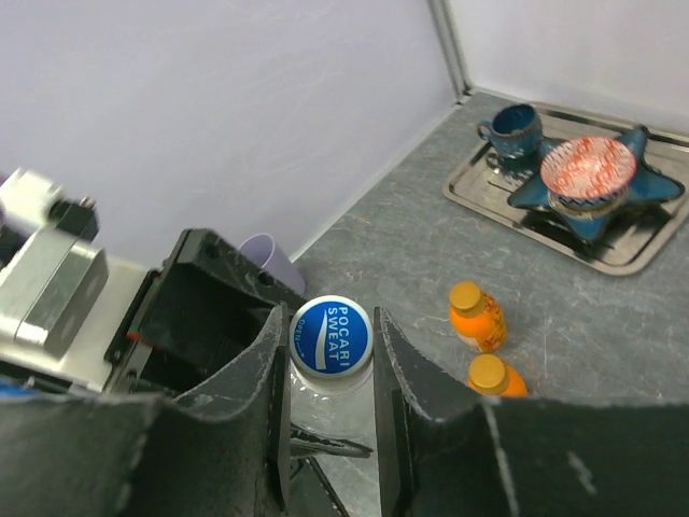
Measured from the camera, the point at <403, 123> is 92.6 cm away.
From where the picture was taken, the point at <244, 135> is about 74.6 cm away.
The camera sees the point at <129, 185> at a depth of 68.3 cm.
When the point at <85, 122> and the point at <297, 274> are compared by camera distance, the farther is the point at <297, 274>.
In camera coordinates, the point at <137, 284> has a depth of 20.5 cm.
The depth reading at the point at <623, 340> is 51.3 cm.
